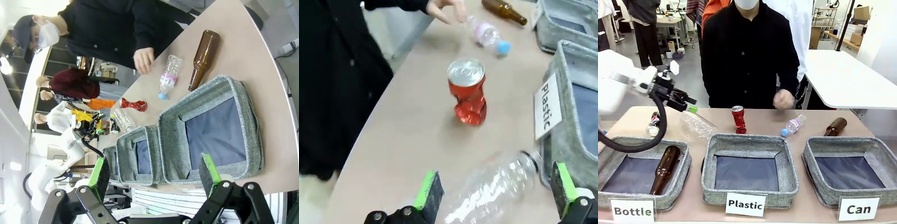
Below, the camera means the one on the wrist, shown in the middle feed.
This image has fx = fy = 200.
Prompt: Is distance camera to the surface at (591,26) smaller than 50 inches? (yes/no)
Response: Yes

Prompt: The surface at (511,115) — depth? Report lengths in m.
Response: The camera is 0.37 metres from the surface at (511,115).

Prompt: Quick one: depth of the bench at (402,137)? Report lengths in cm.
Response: Around 36 centimetres.

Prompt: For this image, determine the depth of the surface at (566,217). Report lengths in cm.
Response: 7 centimetres.

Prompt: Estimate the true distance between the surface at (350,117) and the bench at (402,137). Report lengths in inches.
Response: approx 6 inches

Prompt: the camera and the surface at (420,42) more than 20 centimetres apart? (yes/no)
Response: Yes

